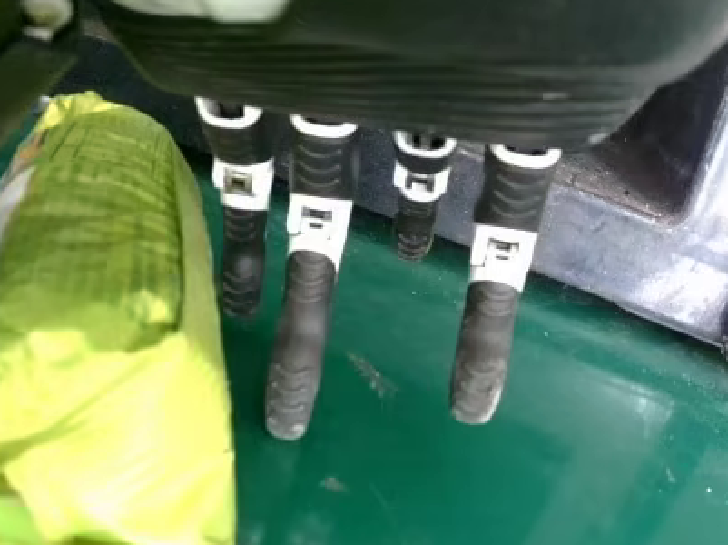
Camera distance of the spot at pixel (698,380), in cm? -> 20.5 cm
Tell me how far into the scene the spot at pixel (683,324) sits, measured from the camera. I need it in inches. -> 9.2 in
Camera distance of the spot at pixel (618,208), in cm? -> 23.4 cm
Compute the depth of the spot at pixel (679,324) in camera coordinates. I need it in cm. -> 23.4 cm
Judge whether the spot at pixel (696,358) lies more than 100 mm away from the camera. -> yep
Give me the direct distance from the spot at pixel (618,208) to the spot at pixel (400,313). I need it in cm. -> 9.5 cm
